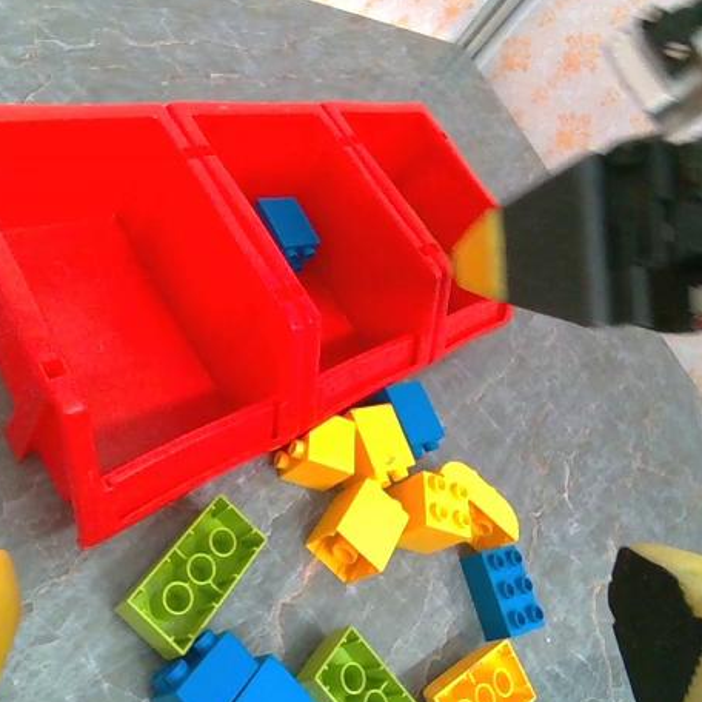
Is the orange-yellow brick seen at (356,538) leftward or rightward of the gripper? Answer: right
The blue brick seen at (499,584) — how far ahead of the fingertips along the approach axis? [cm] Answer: roughly 18.7 cm
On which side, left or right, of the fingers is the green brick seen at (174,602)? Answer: left
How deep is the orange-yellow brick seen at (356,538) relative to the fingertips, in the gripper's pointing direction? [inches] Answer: roughly 6.3 in
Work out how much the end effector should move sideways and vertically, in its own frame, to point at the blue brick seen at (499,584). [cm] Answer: 10.9 cm right / 19.8 cm down
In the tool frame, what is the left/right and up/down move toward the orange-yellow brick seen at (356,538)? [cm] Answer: 2.3 cm right / 13.9 cm down
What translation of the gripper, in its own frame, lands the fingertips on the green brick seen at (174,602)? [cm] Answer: 5.7 cm left / 13.5 cm down / 11.4 cm forward
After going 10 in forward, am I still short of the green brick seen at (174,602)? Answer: no
